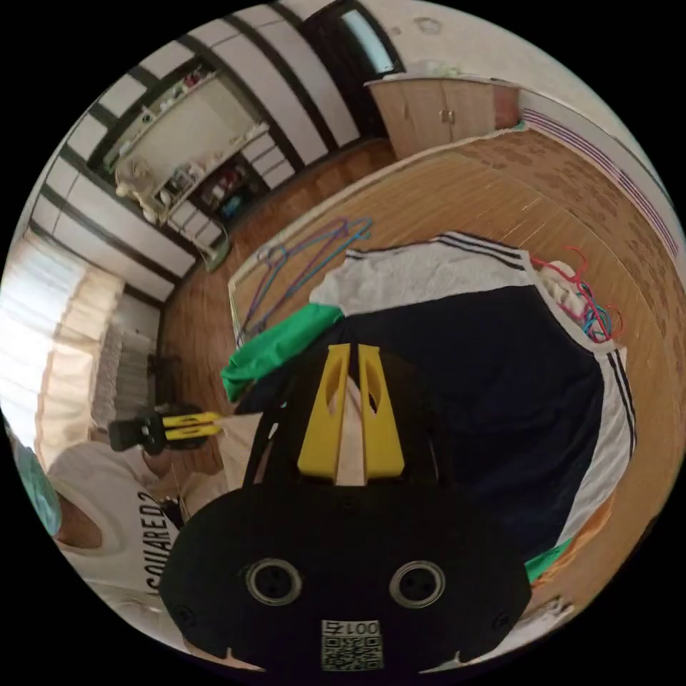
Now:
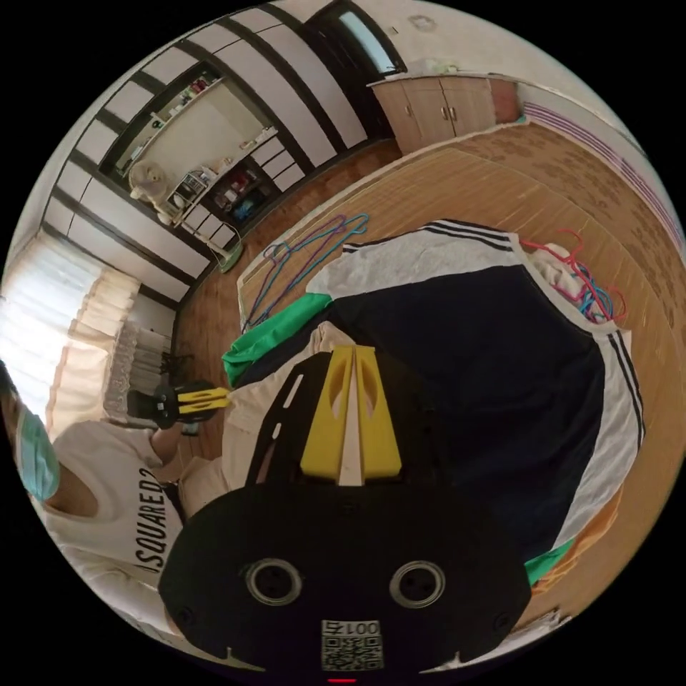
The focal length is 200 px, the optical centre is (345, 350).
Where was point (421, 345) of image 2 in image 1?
[439, 367]
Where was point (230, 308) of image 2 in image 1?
[216, 308]
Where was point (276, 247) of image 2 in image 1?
[271, 249]
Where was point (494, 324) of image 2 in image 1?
[508, 346]
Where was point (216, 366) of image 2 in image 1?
[203, 368]
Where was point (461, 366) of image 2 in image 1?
[477, 387]
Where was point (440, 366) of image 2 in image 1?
[458, 388]
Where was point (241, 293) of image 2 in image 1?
[234, 298]
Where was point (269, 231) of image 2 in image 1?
[257, 230]
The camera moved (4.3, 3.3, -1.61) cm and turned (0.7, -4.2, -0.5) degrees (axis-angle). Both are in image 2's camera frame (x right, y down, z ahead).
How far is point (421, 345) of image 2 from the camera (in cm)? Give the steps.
Same point in image 1: (439, 367)
Lens distortion: too large to triangulate
Estimated depth ≈ 25.7 cm
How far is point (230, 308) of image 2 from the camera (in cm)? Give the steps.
Same point in image 1: (216, 308)
Lens distortion: too large to triangulate
Estimated depth ≈ 173.0 cm
